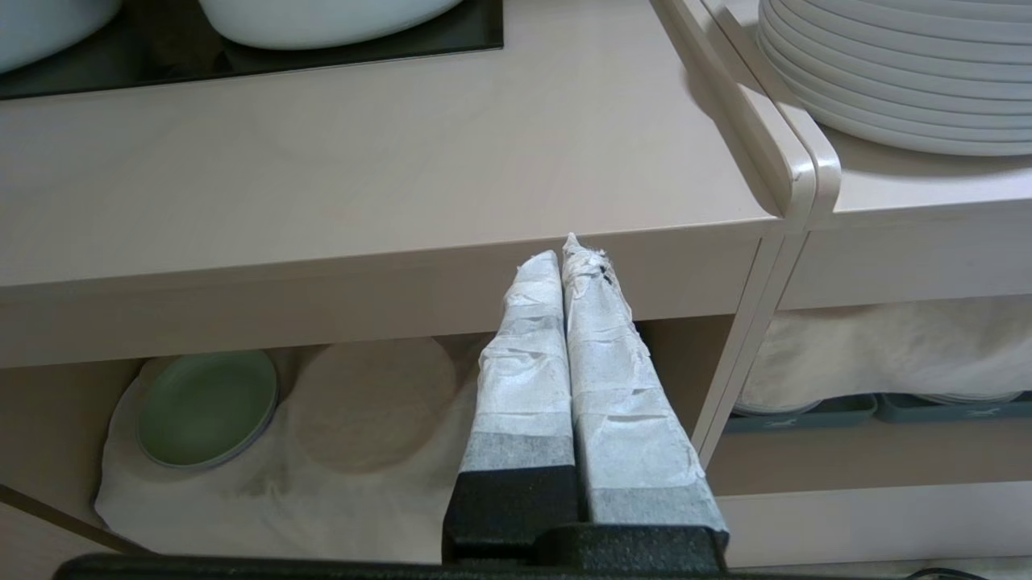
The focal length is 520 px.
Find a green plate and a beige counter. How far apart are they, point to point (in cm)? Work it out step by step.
Green plate: pixel (205, 407), depth ≈ 72.6 cm
Beige counter: pixel (363, 177), depth ≈ 34.0 cm
Difference across the image ≈ 41.5 cm
Depth difference = 72.6 - 34.0 = 38.6 cm
Total distance = √(difference across the image² + depth difference²) = √(41.5² + 38.6²) = 56.7 cm
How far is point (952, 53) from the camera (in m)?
0.26
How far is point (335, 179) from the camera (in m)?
0.34
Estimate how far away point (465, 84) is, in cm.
41.2
